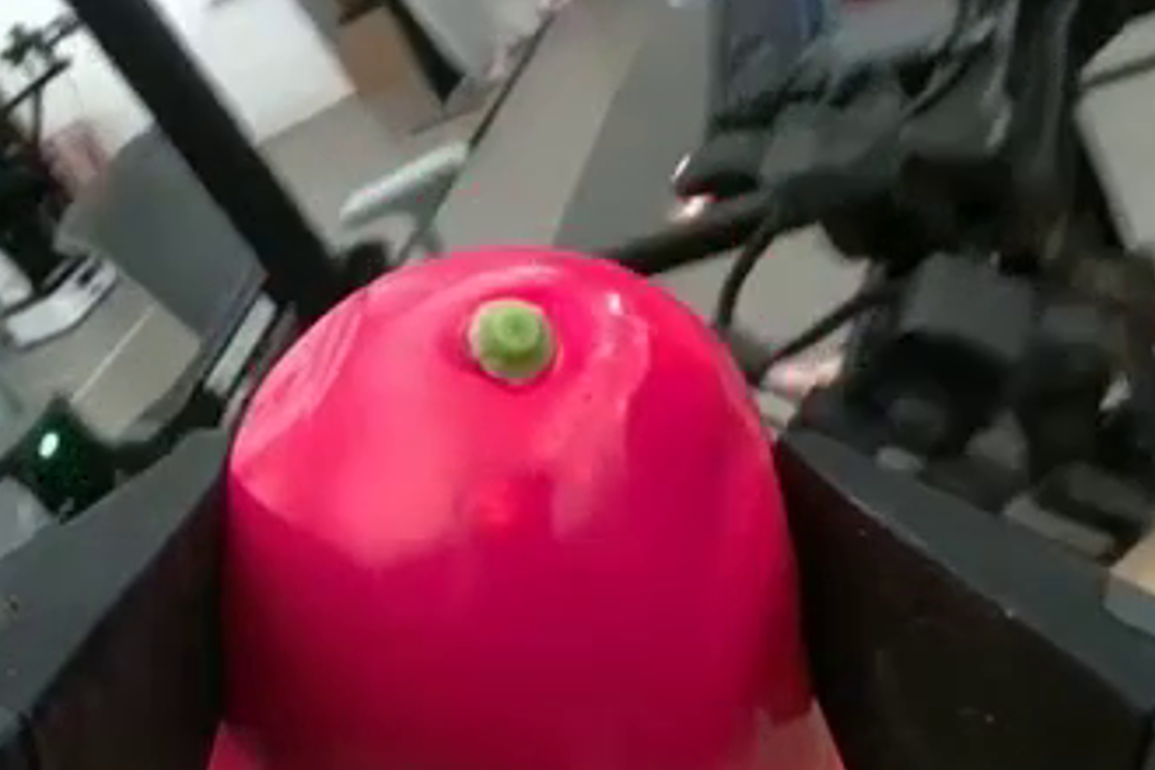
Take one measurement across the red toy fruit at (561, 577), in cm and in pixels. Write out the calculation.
Real size ≈ 4.5 cm
Endpoints: (229, 577), (792, 577)
Apparent size = 792 - 229 = 563 px
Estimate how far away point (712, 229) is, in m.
0.95
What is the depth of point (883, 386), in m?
0.46
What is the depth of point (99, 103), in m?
5.11
